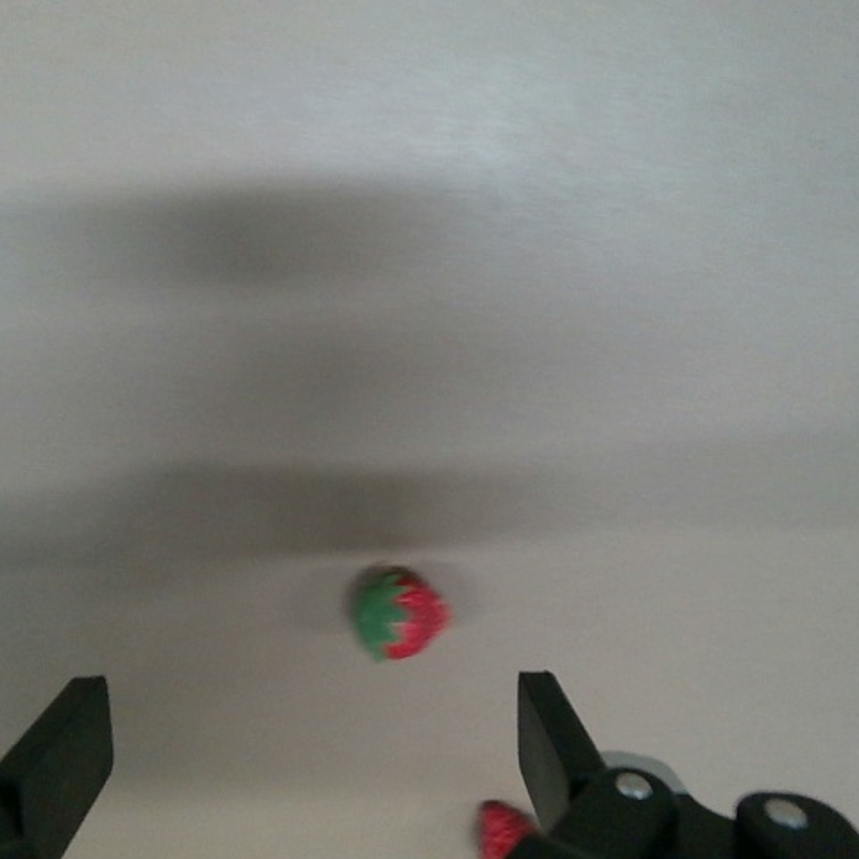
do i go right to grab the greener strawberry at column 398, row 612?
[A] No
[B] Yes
[B]
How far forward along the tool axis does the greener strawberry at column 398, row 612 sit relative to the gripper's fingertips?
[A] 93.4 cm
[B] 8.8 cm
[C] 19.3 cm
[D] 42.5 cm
[B]
